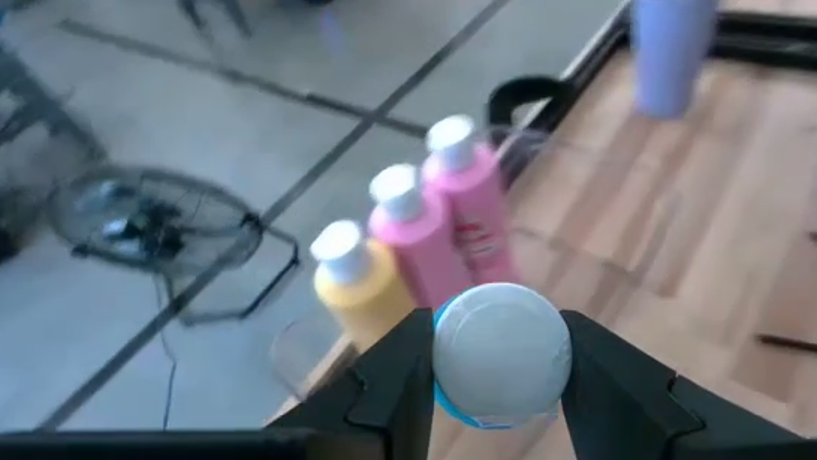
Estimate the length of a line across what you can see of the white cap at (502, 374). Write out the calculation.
Actual span ≈ 2.7 cm
Opposite edges: (502, 283), (502, 429)
Apparent span = 429 − 283 = 146 px
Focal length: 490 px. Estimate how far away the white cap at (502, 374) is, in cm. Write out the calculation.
Distance = focal length × actual span ÷ apparent span = 490 × 2.7 ÷ 146 = 9.1 cm
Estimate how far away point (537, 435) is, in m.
0.337
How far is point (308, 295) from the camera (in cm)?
158.7
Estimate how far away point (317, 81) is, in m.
2.512
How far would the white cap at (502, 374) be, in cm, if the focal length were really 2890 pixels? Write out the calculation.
Distance = focal length × actual span ÷ apparent span = 2890 × 2.7 ÷ 146 = 53.4 cm
